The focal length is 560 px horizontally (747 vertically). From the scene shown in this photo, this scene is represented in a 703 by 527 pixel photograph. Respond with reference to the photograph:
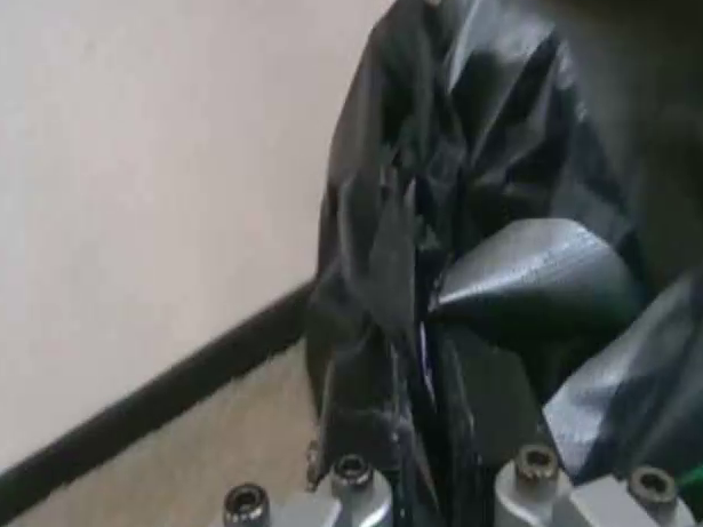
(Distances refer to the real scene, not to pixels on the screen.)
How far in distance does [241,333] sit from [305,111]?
216mm

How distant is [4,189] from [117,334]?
0.162 m

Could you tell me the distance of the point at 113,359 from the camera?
0.618 metres

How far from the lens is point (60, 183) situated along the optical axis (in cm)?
50.5

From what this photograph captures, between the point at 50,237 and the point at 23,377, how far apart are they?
0.140m

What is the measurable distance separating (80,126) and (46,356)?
8.13 inches

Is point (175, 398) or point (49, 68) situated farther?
point (175, 398)

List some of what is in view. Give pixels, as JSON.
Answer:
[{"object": "trash bag", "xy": [509, 169]}]

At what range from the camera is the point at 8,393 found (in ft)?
1.909

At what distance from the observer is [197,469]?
608 millimetres

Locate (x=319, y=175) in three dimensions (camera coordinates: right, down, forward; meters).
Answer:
(-0.033, -0.069, 0.596)

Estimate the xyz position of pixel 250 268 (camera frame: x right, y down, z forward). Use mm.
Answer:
(-110, 4, 622)

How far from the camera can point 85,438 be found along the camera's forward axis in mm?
634

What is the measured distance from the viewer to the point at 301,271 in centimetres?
64.7

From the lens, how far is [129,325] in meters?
0.604

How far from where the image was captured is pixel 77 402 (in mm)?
631
